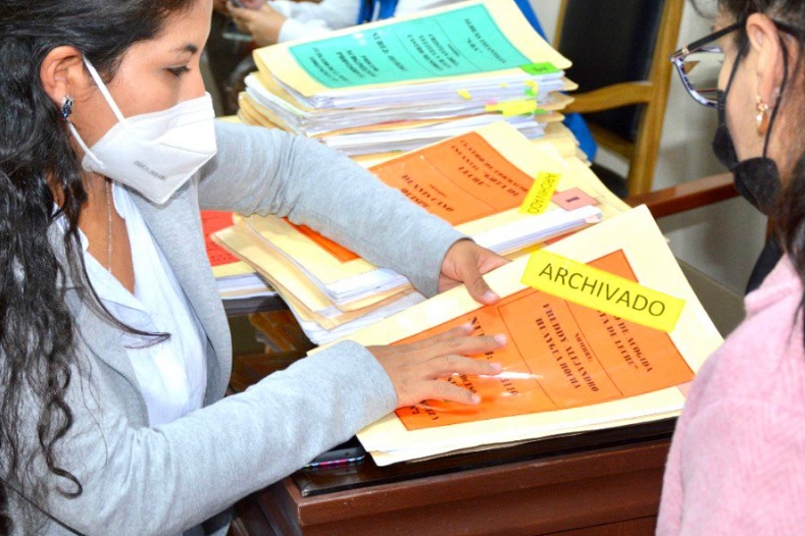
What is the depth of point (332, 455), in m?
0.927
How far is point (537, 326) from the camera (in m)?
1.001
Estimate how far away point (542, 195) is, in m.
1.274
